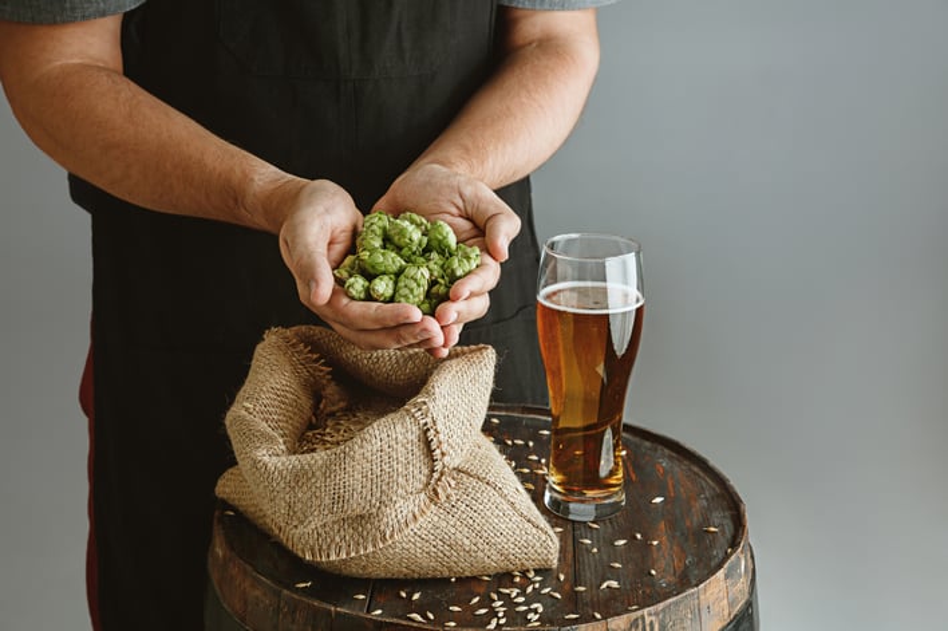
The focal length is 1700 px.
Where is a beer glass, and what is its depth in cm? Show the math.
Position in the image: (588, 365)
Endpoints: (583, 520), (591, 236)
Apparent span = √((591 - 583)² + (520 - 236)²) = 284 px
True span ≈ 22.7 cm
Distance = focal length · true span / apparent span = 1700 · 22.7 / 284 = 135.9 cm
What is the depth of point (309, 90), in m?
1.64
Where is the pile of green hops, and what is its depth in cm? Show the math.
Position in the image: (406, 261)
Endpoints: (334, 271), (480, 256)
Apparent span = √((480 - 334)² + (271 - 256)²) = 147 px
True span ≈ 11.8 cm
Distance = focal length · true span / apparent span = 1700 · 11.8 / 147 = 136.5 cm
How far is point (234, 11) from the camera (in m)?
1.62
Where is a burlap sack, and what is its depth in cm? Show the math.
Position in the image: (378, 461)
Endpoints: (239, 394), (557, 547)
Apparent span = √((557 - 239)² + (547 - 394)²) = 353 px
True span ≈ 26.9 cm
Distance = focal length · true span / apparent span = 1700 · 26.9 / 353 = 129.5 cm
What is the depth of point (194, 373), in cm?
170.2
